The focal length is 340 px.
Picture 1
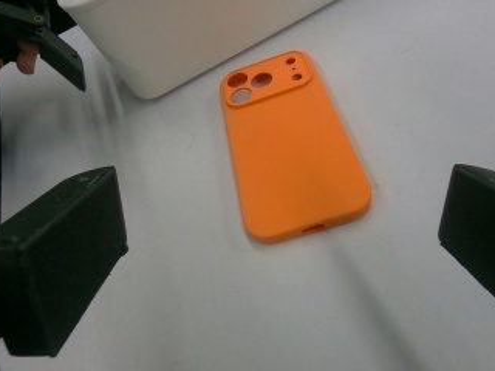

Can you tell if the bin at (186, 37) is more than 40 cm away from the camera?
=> no
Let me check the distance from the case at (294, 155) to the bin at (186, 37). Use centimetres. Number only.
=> 13.5
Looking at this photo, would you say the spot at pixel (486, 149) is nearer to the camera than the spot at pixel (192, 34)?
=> yes
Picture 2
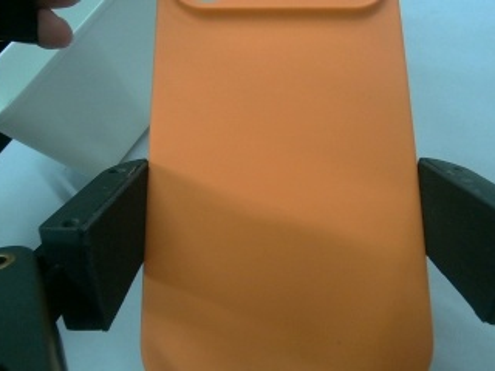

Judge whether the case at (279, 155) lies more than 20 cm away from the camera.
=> no
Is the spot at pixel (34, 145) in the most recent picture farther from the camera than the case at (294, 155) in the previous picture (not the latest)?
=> yes
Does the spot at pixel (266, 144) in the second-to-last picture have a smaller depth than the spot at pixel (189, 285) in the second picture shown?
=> no
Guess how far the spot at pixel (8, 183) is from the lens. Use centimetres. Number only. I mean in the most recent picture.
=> 37.5
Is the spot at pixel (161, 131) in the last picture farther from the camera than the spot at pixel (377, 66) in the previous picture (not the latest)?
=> no
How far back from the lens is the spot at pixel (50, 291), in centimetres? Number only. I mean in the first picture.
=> 6.1
